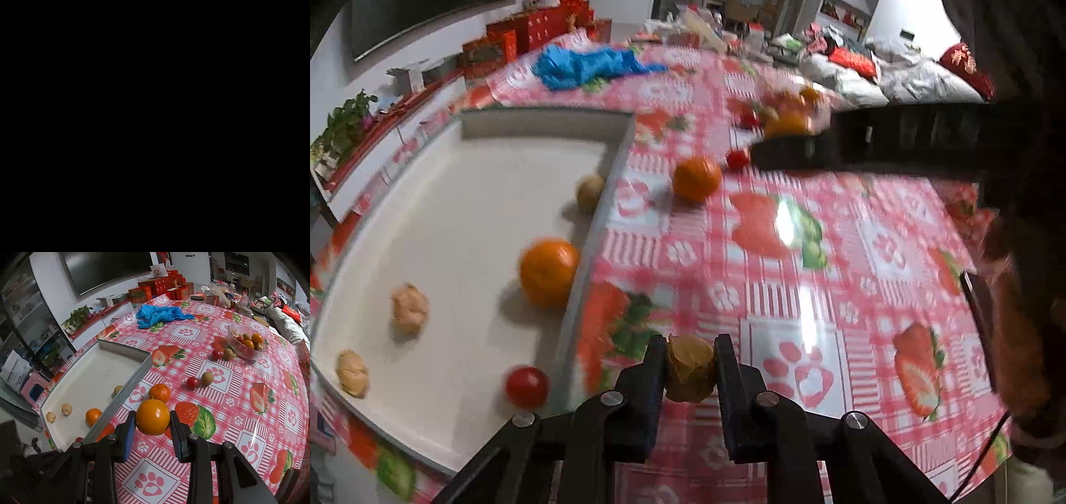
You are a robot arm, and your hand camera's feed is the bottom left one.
How wide is the orange near x=152, y=417, for grasping purposes? Use inches.
about 1.2 inches

